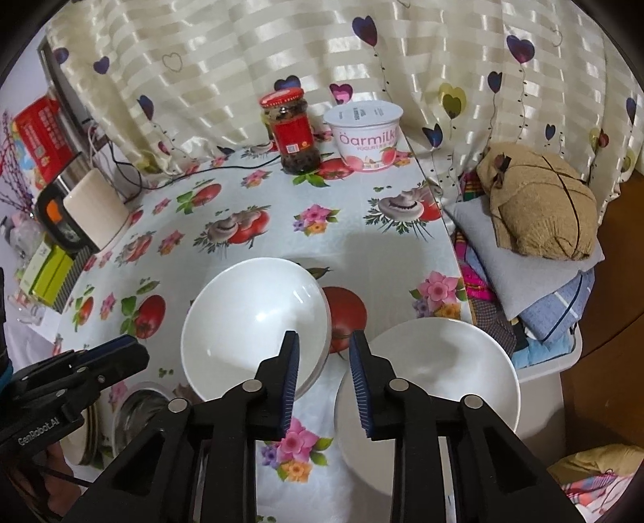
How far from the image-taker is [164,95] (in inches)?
12.05

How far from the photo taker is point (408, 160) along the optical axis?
34.0 centimetres

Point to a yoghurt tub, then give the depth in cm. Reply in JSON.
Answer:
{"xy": [364, 135], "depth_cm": 28.7}

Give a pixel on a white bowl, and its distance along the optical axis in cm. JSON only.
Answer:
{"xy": [254, 318], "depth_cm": 17.8}

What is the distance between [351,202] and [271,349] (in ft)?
0.698

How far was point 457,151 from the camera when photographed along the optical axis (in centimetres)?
41.2

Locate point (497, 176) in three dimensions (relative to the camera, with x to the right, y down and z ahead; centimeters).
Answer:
(32.7, -18.1, 34.9)

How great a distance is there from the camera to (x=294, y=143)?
32.5cm

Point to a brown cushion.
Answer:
[539,201]

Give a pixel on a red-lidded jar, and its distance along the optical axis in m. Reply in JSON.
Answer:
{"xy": [290, 133], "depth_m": 0.311}

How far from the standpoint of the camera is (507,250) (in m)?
0.368

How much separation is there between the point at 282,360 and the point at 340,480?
13.3 cm

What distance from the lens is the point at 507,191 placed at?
1.069 feet

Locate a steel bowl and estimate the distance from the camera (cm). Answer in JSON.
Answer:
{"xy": [137, 406], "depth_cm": 17.0}

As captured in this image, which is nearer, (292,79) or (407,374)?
(407,374)

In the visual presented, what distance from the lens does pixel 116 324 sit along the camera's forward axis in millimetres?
279

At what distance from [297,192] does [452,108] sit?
35.3 cm

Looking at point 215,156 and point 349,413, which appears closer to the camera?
point 349,413

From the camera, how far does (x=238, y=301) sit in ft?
0.585

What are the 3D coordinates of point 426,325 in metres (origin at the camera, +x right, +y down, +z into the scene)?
(0.064, 0.032, 0.139)

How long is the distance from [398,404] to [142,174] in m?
0.707

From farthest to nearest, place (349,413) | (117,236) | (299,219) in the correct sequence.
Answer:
(117,236) > (299,219) > (349,413)
